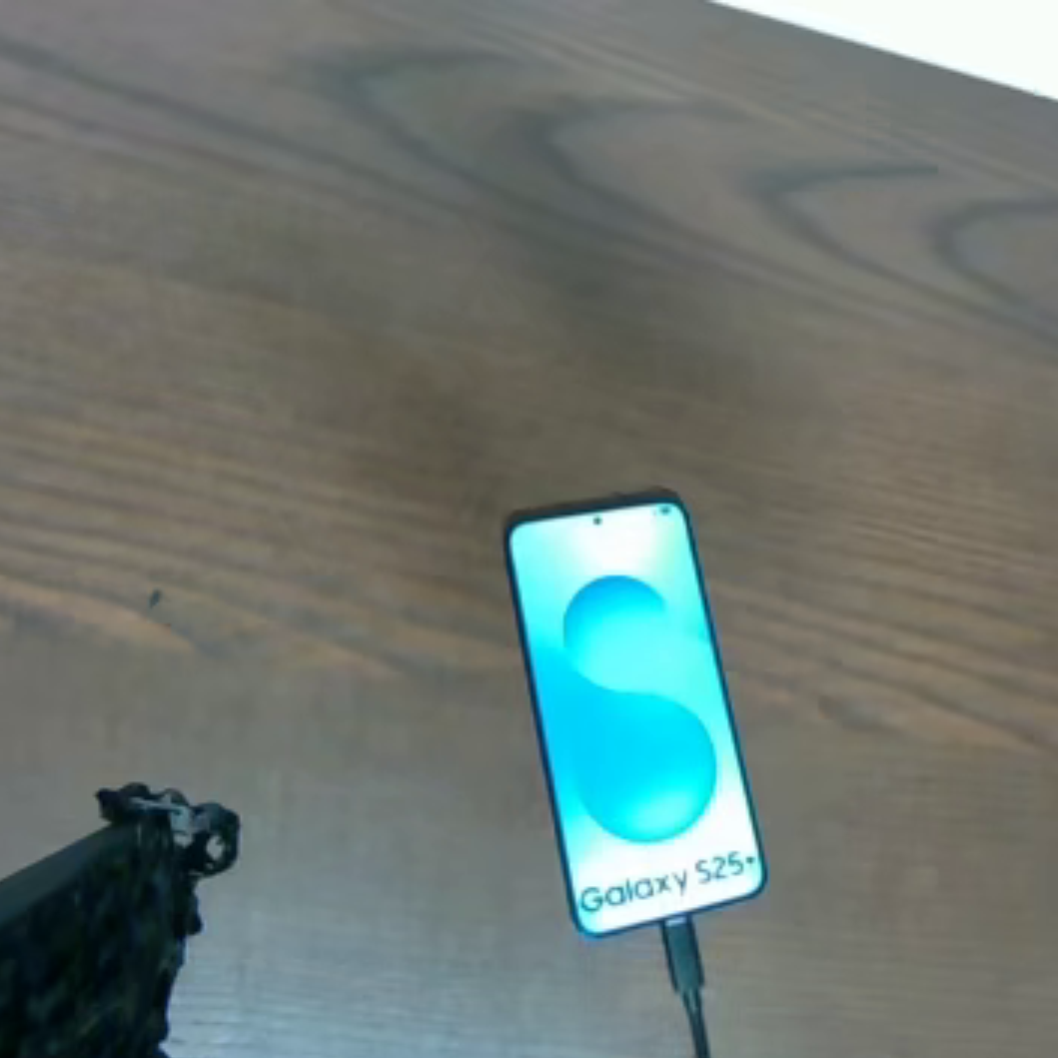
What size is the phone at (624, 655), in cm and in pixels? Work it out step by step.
Real span ≈ 16.0 cm
Edge pixels: (596, 503), (673, 915)
Span in the image = sqrt((673 - 596)^2 + (915 - 503)^2) = 419 px
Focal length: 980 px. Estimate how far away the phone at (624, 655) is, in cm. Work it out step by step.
Depth = focal length * real span / span in the image = 980 * 16.0 / 419 = 37.4 cm
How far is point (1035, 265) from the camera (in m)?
0.495
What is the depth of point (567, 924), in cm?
35.7
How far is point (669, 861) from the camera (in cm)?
36.3
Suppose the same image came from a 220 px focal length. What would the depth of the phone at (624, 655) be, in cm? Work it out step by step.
Depth = focal length * real span / span in the image = 220 * 16.0 / 419 = 8.4 cm
